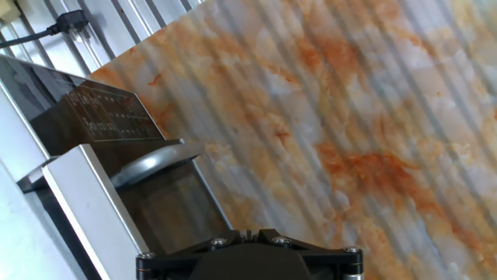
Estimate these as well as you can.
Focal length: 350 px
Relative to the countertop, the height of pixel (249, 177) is 0.000 m.
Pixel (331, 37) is 0.000 m above the countertop.
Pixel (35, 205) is 0.264 m above the countertop.
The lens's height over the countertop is 0.463 m.
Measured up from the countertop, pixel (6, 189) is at 0.269 m.
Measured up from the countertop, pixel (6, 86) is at 0.264 m.
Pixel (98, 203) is 0.265 m above the countertop.
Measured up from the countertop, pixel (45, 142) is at 0.262 m.
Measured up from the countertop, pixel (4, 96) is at 0.268 m.
